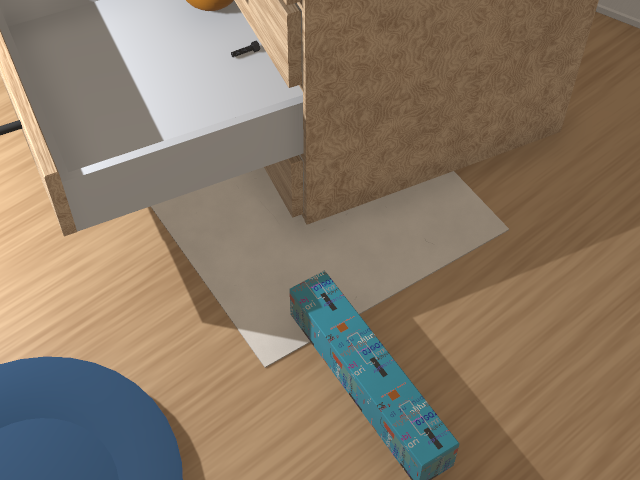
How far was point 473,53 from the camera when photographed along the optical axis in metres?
0.92

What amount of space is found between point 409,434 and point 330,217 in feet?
0.88

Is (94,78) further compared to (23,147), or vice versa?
(23,147)

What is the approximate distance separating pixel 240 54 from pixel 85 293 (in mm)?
277

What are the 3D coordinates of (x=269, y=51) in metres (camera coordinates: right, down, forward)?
(-0.043, -0.162, 0.875)

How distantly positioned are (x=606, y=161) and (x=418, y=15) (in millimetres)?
322

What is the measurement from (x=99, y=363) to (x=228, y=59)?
321 millimetres

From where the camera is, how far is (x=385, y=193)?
3.369 ft

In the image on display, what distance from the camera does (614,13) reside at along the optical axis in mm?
1184

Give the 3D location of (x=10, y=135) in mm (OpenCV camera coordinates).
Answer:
(-328, -111, 1079)

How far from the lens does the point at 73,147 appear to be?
0.94 meters

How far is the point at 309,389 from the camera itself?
2.962 feet

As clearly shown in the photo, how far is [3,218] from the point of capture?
3.325ft

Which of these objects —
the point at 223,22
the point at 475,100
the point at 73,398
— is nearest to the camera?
the point at 73,398

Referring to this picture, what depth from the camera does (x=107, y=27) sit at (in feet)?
3.38

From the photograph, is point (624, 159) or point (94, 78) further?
point (624, 159)

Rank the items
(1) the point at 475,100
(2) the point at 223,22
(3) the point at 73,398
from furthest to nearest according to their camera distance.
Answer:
(2) the point at 223,22 > (1) the point at 475,100 > (3) the point at 73,398

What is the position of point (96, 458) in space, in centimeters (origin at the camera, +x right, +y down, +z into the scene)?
(-18.8, 18.4, 85.9)

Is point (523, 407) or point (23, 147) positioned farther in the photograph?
point (23, 147)

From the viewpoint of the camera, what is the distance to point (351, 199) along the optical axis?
3.310 feet

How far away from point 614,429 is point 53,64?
62.7cm

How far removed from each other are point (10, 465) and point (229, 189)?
0.34 metres

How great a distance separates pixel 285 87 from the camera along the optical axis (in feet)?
3.23
